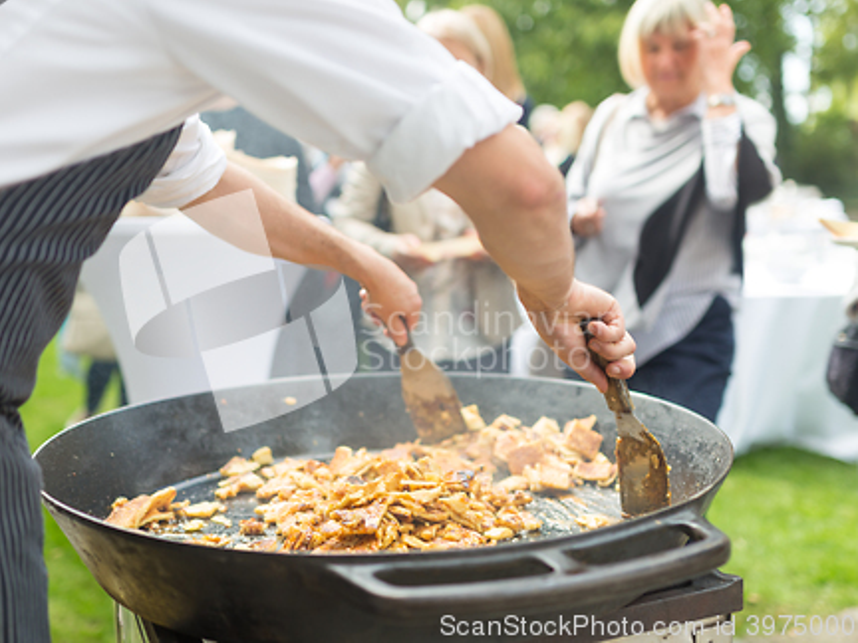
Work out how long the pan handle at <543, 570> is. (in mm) 317
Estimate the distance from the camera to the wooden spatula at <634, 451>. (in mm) 1186
